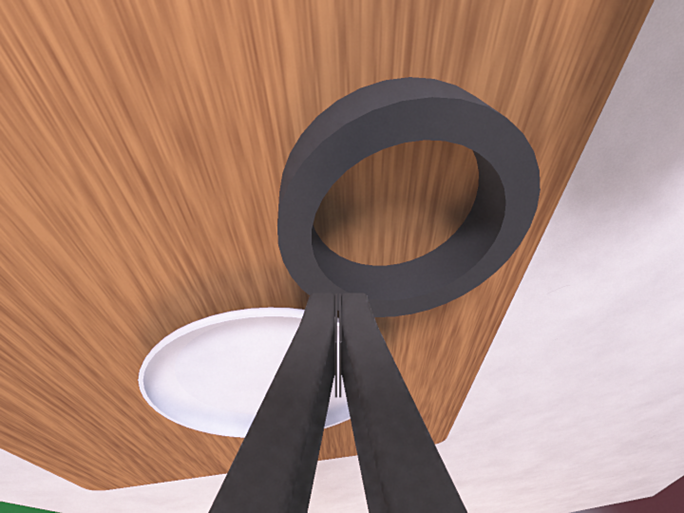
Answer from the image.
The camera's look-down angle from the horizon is 48 deg.
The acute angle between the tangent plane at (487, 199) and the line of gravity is 0 deg.
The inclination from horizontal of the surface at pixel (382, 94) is 90 deg.
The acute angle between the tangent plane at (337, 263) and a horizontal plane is 90 deg.
